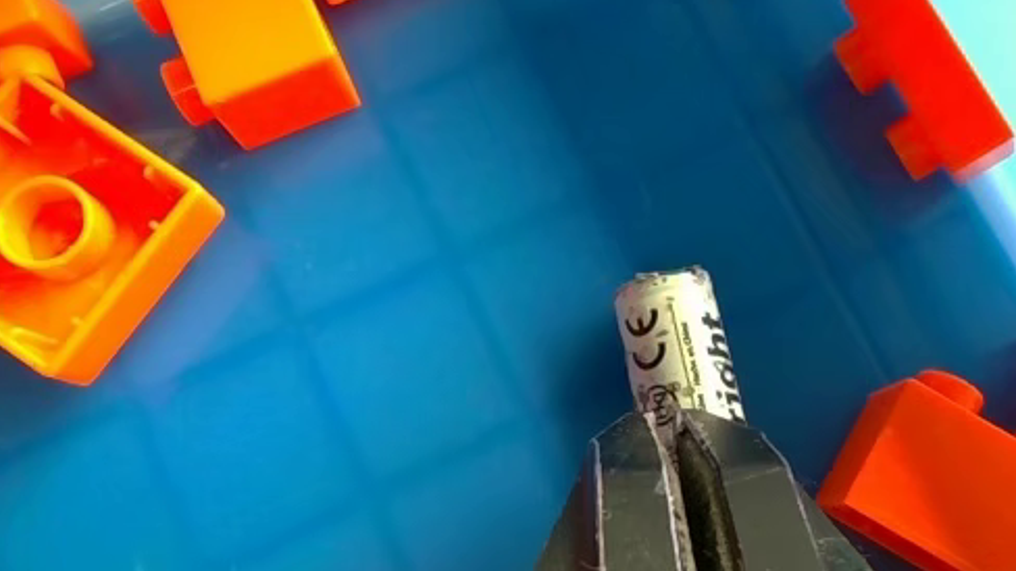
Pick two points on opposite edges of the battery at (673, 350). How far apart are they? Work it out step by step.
Physical span ≈ 1.4 cm
Edge pixels: (625, 360), (725, 341)
Apparent span = √((725 - 625)² + (360 - 341)²) = 102 px
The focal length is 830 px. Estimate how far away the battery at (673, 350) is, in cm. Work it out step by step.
Distance from the camera = focal length × physical span / apparent span = 830 × 1.4 / 102 = 11.4 cm
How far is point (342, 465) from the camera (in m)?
0.116
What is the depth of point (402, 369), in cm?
11.9
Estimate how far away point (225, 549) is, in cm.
11.4
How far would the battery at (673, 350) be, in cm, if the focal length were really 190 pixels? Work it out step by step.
Distance from the camera = focal length × physical span / apparent span = 190 × 1.4 / 102 = 2.6 cm
